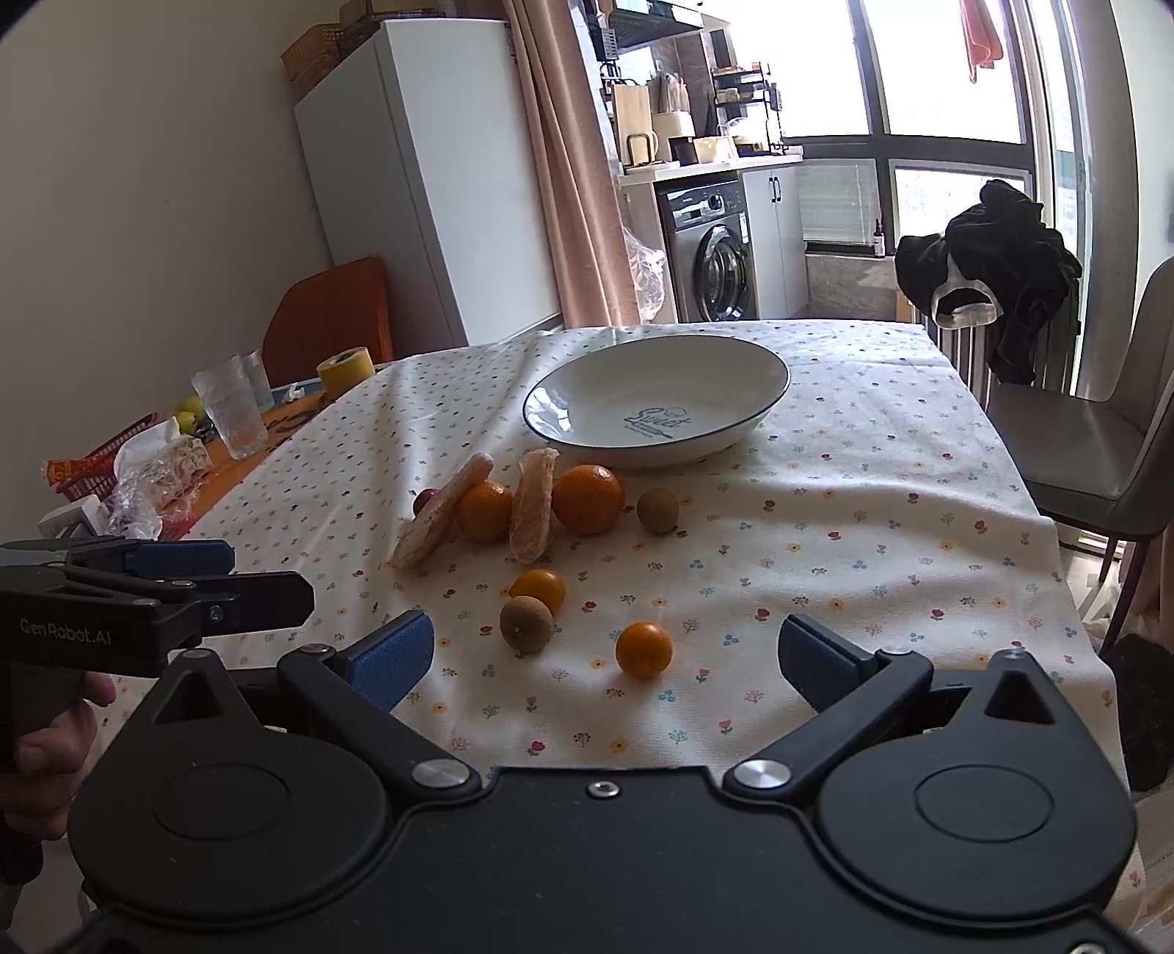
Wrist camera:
Q: How wide is the small orange at 588,494 from the gripper's point of view?
A: ~4.1 centimetres
Q: I'd like the distance from the camera to the small orange at 588,494.
A: ~31.4 centimetres
Q: I need the actual distance from the small orange at 588,494 to the white bowl at 666,398, not the on-screen one.
A: ~17.8 centimetres
Q: please estimate depth for the white bowl
A: ~46.1 centimetres
